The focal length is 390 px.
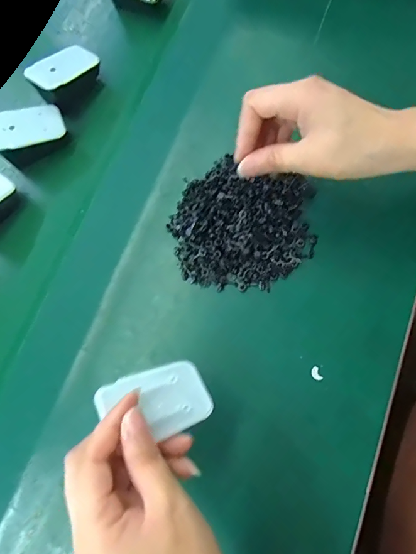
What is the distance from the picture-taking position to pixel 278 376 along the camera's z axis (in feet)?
1.05

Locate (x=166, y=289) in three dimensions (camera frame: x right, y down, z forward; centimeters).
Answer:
(-3.6, 1.1, 34.5)

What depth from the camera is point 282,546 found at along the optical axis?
0.28 metres

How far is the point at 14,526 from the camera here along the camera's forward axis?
0.30 metres

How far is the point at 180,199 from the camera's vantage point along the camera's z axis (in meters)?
0.36

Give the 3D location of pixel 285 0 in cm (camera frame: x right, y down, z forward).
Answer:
(8.0, -28.7, 40.9)

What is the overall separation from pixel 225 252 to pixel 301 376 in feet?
0.39

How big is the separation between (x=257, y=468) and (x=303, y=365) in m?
0.09

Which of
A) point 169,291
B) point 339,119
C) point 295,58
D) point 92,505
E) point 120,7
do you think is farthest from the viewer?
point 120,7

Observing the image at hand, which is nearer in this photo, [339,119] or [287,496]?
[339,119]

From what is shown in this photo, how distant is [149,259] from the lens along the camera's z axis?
1.165 ft

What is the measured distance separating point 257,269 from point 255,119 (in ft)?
0.39

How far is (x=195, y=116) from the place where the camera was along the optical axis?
1.303 ft

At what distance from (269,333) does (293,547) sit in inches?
6.02

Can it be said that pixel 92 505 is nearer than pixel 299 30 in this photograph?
Yes

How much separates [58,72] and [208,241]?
0.742 ft

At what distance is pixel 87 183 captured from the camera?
0.39 m

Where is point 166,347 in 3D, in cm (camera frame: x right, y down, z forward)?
(-3.5, 5.8, 32.7)

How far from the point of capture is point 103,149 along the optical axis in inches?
15.63

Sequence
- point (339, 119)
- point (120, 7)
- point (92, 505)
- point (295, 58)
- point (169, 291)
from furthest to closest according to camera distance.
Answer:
point (120, 7)
point (295, 58)
point (169, 291)
point (339, 119)
point (92, 505)

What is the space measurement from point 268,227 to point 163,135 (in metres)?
0.15

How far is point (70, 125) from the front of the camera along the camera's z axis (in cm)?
40.8

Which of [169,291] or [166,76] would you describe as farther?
[166,76]
